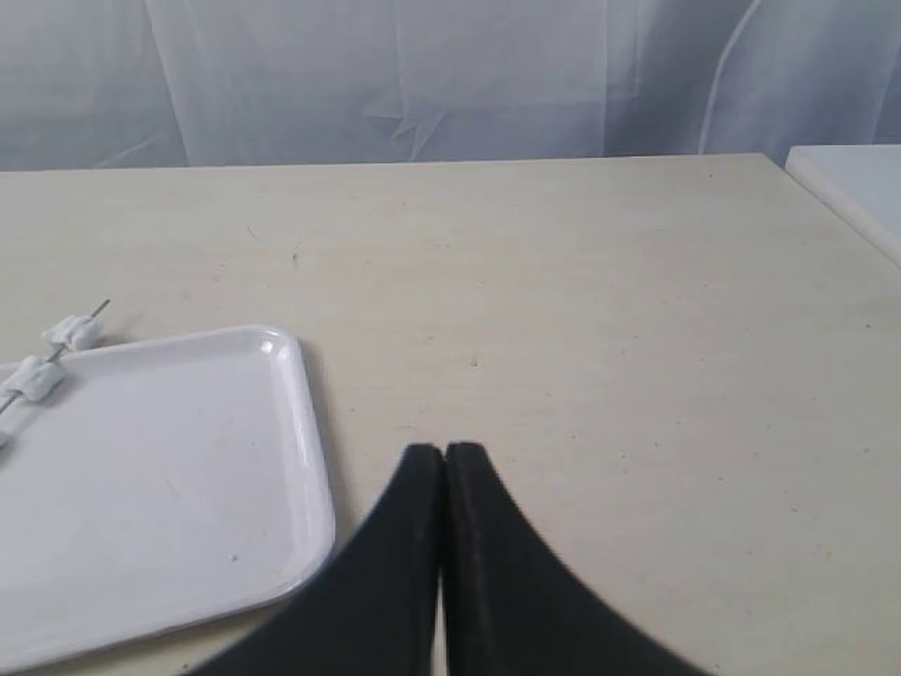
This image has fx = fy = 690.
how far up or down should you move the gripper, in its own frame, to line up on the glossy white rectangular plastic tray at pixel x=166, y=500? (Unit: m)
It's 0.127m down.

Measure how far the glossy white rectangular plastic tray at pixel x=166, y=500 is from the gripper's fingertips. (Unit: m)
I estimate 0.253m.

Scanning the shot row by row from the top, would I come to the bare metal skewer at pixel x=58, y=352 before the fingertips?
Yes.

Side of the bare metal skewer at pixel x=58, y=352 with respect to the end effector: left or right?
Confirmed: left.

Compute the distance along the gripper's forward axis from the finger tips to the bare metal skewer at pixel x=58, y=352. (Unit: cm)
27.7cm more.

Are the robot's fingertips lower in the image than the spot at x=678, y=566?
No.

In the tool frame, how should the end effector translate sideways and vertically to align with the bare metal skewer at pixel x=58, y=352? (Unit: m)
Move 0.225m left and 0.095m down.

